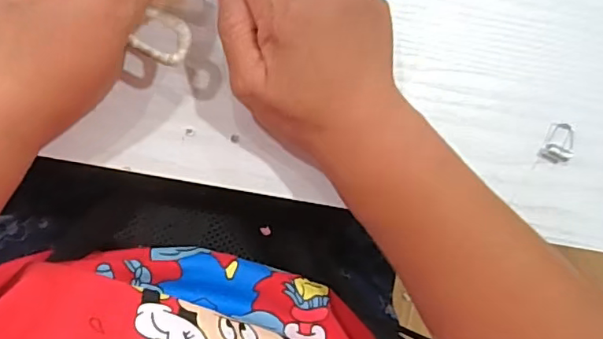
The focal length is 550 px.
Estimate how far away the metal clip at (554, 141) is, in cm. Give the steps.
Edge pixels: (558, 123), (558, 163)
Real span ≈ 2.5 cm
Span in pixels = 163 - 123 = 40 px
Depth = focal length · real span / span in pixels = 550 · 2.5 / 40 = 34.4 cm
